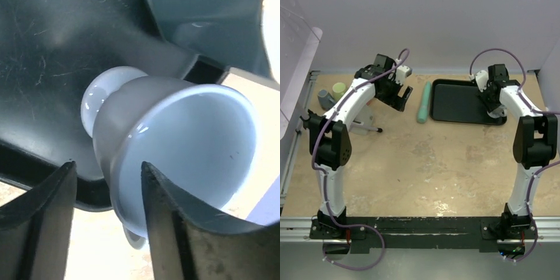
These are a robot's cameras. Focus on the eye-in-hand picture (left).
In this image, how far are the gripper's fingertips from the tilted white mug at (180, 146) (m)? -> 0.059 m.
